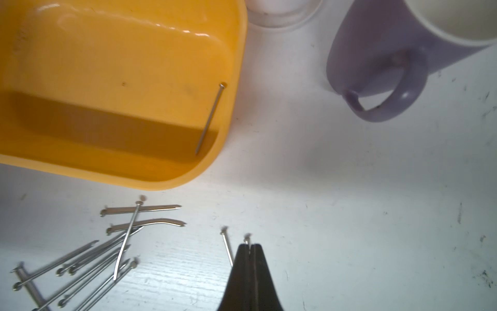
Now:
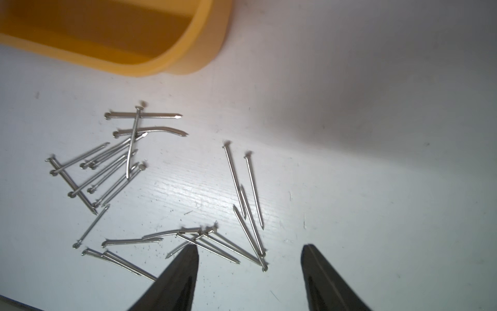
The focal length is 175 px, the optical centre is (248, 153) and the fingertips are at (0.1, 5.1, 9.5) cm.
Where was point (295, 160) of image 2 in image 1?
[288, 238]
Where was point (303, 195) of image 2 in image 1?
[298, 273]
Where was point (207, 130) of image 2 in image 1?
[205, 218]
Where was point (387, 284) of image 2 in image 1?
out of view
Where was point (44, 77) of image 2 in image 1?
[37, 180]
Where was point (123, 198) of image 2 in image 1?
[103, 306]
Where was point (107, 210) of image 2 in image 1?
out of view
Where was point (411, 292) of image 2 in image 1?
out of view
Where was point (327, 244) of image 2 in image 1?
out of view
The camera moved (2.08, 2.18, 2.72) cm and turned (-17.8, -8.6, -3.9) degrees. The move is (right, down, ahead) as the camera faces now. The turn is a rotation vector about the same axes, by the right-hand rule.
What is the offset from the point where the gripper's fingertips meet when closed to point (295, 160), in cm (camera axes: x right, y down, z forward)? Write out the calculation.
Same point in image 1: (288, 238)
Lens distortion: small, but non-square pixels can throw off triangulation
Estimated depth ≈ 16.3 cm
Right of the camera = (x - centre x) · depth / focal length = (295 - 248) · 16.3 / 175 = 4.4 cm
Down from the camera = (y - centre y) · depth / focal length = (160 - 153) · 16.3 / 175 = 0.7 cm
Offset = (right, down, depth) - fingertips = (4.4, 0.7, 16.3) - (0.1, 5.1, 9.5) = (4.3, -4.4, 6.8) cm
Would closing now pinch that exact spot? no
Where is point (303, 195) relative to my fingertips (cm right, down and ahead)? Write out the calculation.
Same point in image 1: (298, 273)
Lens distortion: small, but non-square pixels can throw off triangulation
Estimated depth ≈ 17.0 cm
Right of the camera ≈ 5.3 cm
Down from the camera ≈ 3.8 cm
Offset = (right, down, depth) - fingertips = (5.3, 3.8, 17.0) - (0.1, 5.1, 9.5) = (5.2, -1.3, 7.5) cm
Would closing now pinch that exact spot? no
